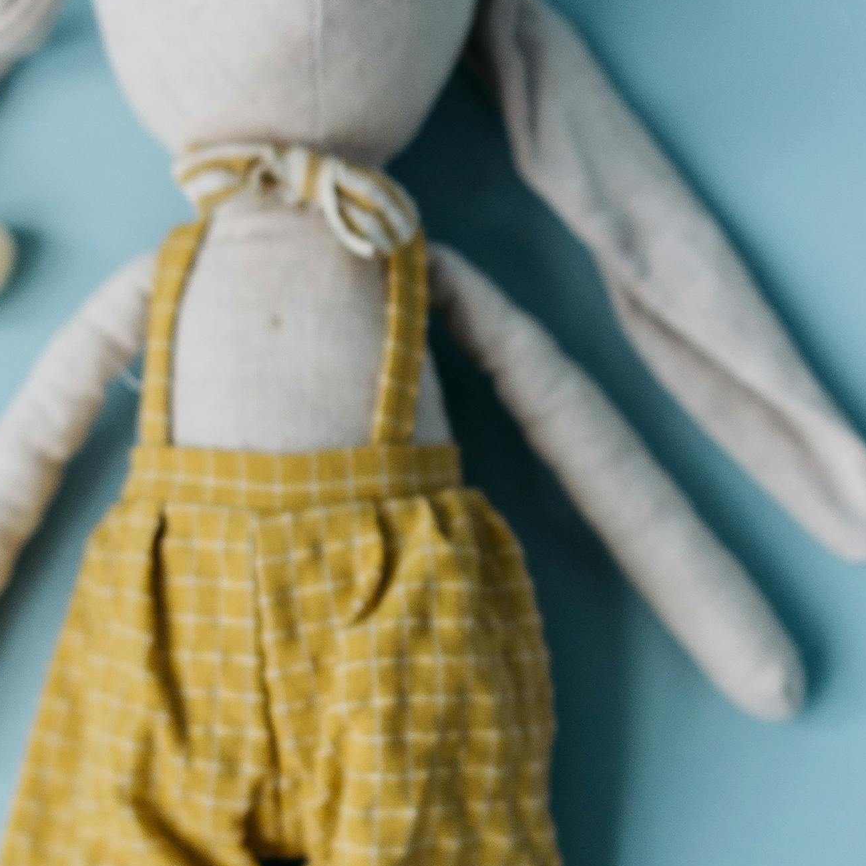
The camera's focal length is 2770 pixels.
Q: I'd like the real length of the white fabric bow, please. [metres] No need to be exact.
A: Approx. 0.05 meters.
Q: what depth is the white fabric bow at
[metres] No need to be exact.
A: Approx. 0.55 meters.
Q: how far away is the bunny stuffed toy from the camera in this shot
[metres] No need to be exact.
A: Approx. 0.54 meters.
